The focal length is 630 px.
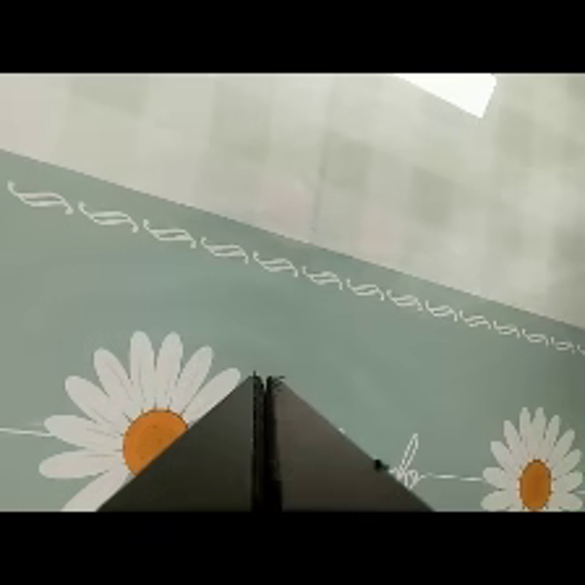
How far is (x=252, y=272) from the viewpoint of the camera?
0.363 m

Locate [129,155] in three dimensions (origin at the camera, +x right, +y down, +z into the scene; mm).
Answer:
(-75, -77, 328)

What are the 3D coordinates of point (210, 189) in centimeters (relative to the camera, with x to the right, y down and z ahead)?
(-3.5, -6.4, 35.1)

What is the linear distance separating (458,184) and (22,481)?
342 millimetres

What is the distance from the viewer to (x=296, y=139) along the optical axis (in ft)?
1.257

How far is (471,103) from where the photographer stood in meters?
0.463

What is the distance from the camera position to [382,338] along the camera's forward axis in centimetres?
41.0

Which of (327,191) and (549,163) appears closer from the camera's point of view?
(327,191)

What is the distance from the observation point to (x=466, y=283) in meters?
0.452

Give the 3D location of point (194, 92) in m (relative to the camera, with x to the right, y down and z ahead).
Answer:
(-0.044, -0.117, 0.350)

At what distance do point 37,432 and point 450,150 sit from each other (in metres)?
0.331

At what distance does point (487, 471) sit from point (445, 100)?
0.268 metres

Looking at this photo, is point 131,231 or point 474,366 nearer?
point 131,231

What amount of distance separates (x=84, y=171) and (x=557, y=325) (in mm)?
380

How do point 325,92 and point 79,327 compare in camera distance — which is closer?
point 79,327

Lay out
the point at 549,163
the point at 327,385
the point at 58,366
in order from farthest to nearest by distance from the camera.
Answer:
the point at 549,163, the point at 327,385, the point at 58,366

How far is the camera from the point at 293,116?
0.383 m

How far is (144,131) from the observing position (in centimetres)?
33.4

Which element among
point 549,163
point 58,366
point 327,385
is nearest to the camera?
point 58,366

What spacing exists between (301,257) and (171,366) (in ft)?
0.348

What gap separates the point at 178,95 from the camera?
345 millimetres

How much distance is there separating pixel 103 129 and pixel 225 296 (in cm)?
11.0

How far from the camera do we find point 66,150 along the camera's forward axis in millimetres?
312
